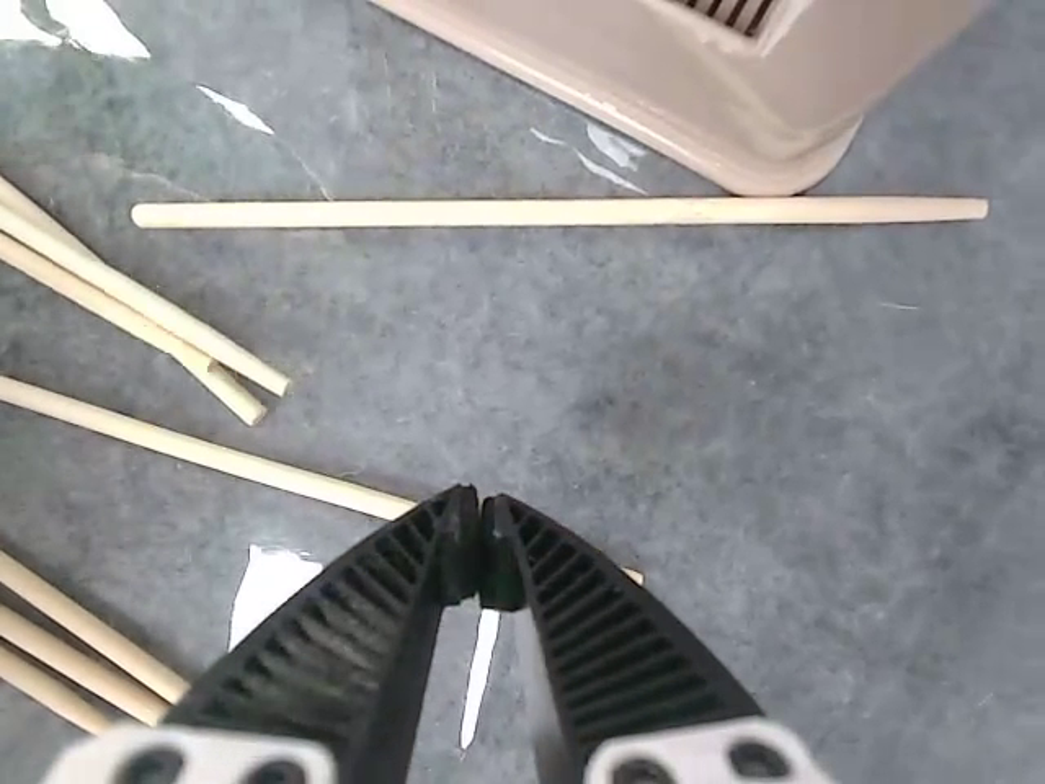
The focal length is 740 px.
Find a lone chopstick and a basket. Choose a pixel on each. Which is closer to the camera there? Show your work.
Lone chopstick: at (555, 211), depth ≈ 17.2 cm
Basket: at (735, 84), depth ≈ 13.1 cm
Depths: 13.1 < 17.2
Closer: basket
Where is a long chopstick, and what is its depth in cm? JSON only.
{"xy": [198, 446], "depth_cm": 18.3}
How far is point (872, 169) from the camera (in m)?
0.17
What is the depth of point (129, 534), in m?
0.19
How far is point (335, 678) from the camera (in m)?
0.09
